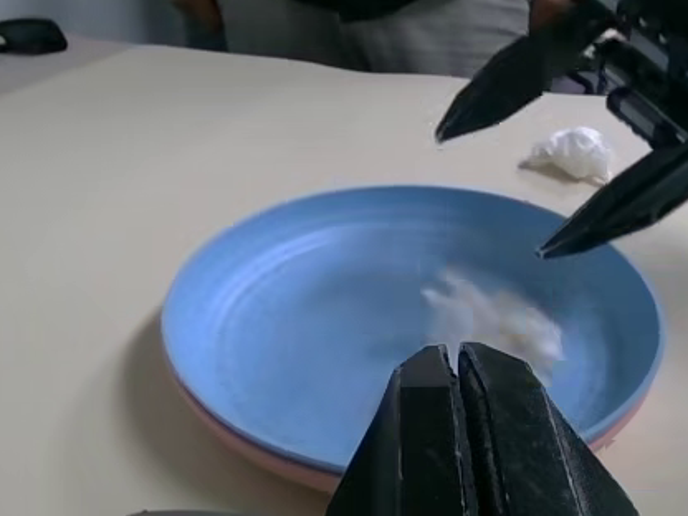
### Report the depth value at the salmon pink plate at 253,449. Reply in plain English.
0.193 meters, roughly.

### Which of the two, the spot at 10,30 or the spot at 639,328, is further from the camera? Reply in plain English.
The spot at 10,30 is further.

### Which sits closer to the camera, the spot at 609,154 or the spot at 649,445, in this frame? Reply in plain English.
The spot at 649,445.

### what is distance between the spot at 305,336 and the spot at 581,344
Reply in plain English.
I get 0.114 meters.

